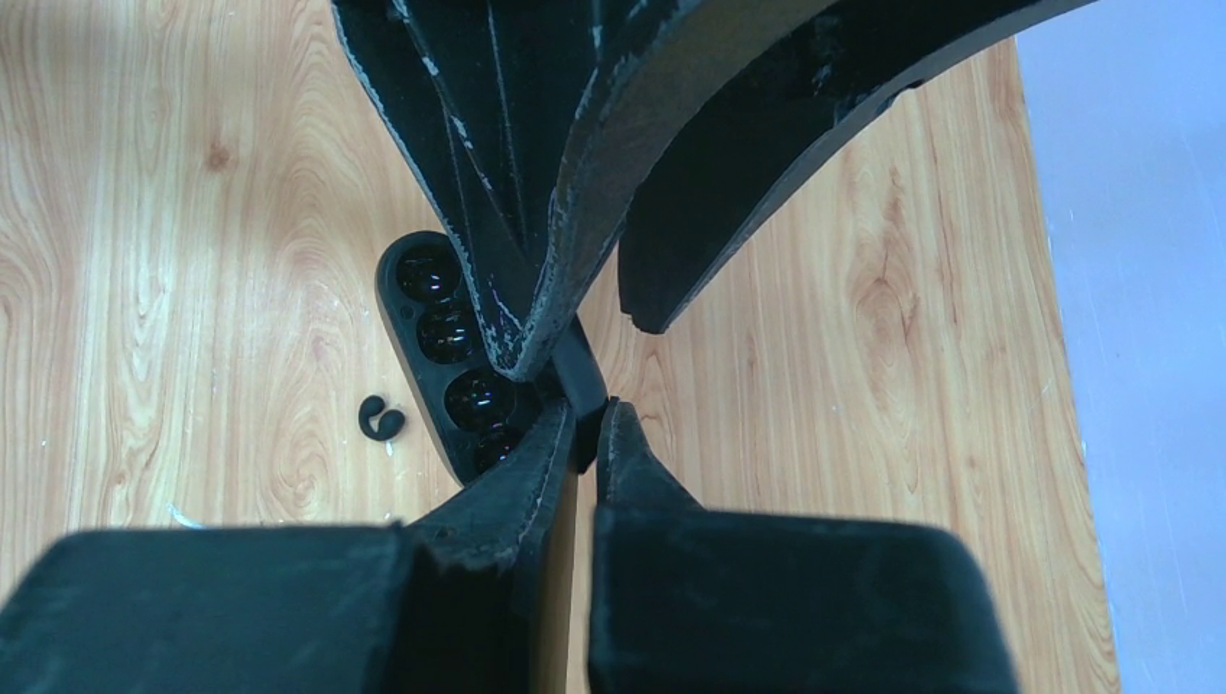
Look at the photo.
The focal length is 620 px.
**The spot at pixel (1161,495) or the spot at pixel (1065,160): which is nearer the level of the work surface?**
The spot at pixel (1065,160)

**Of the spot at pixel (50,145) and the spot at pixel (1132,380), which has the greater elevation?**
The spot at pixel (1132,380)

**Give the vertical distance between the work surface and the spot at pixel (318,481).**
Roughly 0.0 inches

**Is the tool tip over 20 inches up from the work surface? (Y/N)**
N

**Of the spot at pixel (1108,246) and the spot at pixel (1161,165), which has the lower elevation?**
The spot at pixel (1108,246)

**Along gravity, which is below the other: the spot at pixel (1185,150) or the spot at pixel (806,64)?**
The spot at pixel (1185,150)

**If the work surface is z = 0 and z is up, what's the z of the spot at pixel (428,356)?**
Roughly 9.3 inches

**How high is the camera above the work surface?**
Roughly 15.1 inches

